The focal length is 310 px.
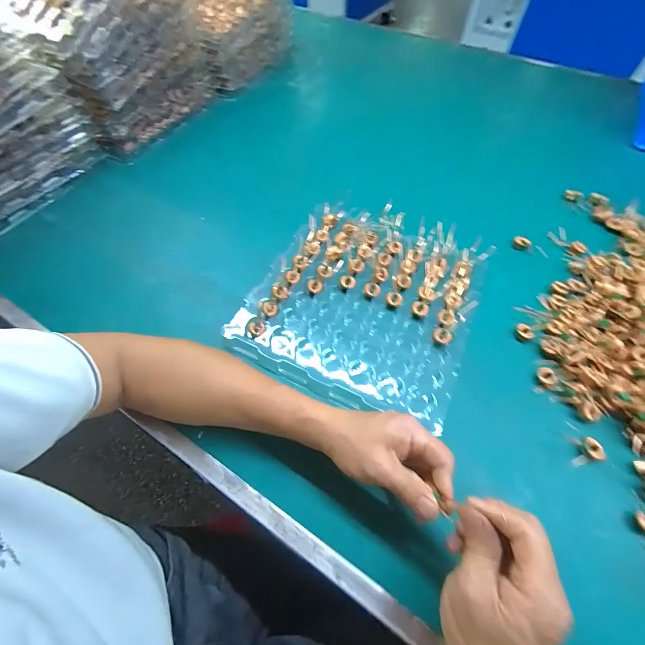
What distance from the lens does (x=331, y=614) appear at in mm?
350

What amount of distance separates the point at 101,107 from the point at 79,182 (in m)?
0.141

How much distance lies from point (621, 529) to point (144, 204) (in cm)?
86.8

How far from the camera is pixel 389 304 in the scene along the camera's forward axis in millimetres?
430

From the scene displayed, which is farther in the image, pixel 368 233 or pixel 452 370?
pixel 368 233

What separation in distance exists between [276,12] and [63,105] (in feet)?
1.790

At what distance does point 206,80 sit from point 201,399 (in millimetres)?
744

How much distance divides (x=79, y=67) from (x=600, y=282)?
870 millimetres

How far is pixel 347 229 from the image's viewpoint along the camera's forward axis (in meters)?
0.488

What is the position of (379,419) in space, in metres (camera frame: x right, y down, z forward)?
(0.054, 0.091, 0.290)

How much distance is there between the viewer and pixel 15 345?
0.236 m

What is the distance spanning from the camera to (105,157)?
0.598 m

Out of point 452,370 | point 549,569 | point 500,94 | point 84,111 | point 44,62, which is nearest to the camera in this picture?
point 549,569

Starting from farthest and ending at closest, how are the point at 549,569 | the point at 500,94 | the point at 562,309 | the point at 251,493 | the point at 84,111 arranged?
1. the point at 500,94
2. the point at 84,111
3. the point at 562,309
4. the point at 251,493
5. the point at 549,569

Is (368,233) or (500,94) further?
(500,94)

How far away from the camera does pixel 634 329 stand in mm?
388

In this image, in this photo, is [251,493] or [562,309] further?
[562,309]

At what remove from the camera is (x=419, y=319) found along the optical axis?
0.418 metres

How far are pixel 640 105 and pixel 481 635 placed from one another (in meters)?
0.949

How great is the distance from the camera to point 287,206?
84.3 cm

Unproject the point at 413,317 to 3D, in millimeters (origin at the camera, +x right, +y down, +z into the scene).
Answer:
(123, -6, 420)

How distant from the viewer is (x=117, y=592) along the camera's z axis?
0.261m

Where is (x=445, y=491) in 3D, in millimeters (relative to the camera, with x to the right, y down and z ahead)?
(106, 145, 266)
